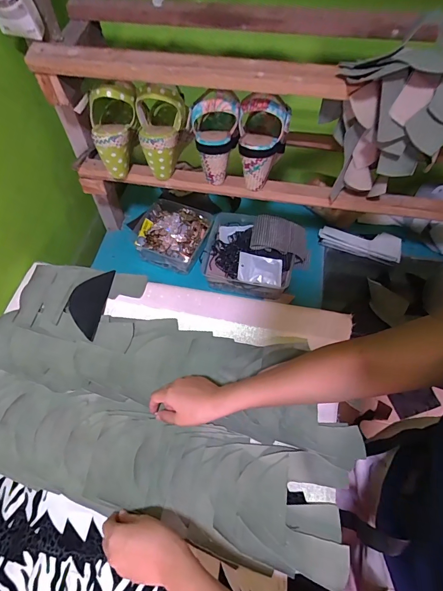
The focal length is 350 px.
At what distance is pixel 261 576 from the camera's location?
16.71 inches

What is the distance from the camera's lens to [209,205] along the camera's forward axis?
959 mm

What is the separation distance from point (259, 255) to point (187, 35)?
462mm

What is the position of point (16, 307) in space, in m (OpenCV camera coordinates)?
(-0.374, 0.022, 0.615)

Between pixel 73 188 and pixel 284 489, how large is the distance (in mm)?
754

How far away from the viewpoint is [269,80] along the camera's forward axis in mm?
486

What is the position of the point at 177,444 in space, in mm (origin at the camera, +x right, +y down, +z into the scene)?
(-66, 223, 508)

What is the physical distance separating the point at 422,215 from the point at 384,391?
377 mm

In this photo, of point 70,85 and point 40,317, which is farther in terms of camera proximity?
point 40,317

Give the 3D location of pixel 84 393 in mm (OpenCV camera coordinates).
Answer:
(-221, 158, 542)

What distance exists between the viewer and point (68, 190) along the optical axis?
79.1 cm

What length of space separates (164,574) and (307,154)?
36.59 inches

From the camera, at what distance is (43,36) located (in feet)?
1.758

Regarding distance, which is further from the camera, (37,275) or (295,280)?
(295,280)

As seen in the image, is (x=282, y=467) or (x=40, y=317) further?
(x=40, y=317)

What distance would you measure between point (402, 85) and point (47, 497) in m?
0.719

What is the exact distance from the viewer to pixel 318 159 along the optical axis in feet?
3.085

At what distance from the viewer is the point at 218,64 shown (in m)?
0.483

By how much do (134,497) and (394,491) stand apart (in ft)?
1.113

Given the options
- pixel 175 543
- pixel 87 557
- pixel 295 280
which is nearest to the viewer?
pixel 175 543

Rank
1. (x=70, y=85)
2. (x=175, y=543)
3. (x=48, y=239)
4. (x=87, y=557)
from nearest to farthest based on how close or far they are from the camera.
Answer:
(x=175, y=543)
(x=87, y=557)
(x=70, y=85)
(x=48, y=239)

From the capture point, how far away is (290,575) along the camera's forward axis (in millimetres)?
430

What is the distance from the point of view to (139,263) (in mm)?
858
